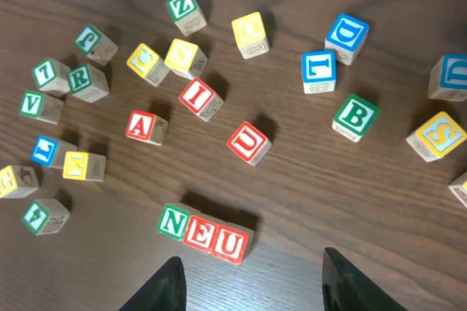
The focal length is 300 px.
gripper left or right of the yellow cube seen at (436,139)? left
In this photo, with respect to the yellow cube seen at (436,139), does the red-lettered wooden cube seen at (249,143) appear left or right? left
With the yellow-topped cube seen at (249,27) as the fixed target, is the yellow cube seen at (436,139) moved down or up in the image? up
Which horizontal direction in the frame leads the yellow cube seen at (436,139) to the yellow-topped cube seen at (249,27)? left
To get the yellow-topped cube seen at (249,27) to the red-lettered wooden cube seen at (249,143), which way does it have to go in the frame: down or up? down
